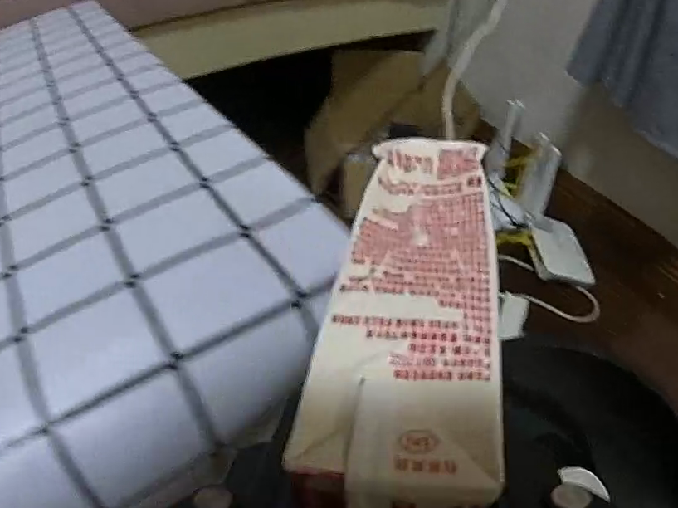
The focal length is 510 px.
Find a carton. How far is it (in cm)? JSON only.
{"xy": [413, 336], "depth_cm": 10.2}
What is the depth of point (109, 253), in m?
0.172
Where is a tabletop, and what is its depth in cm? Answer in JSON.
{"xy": [15, 286], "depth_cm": 15.5}
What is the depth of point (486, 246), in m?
0.121
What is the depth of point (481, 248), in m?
0.120
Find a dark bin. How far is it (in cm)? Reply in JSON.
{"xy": [604, 419], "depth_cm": 45.6}
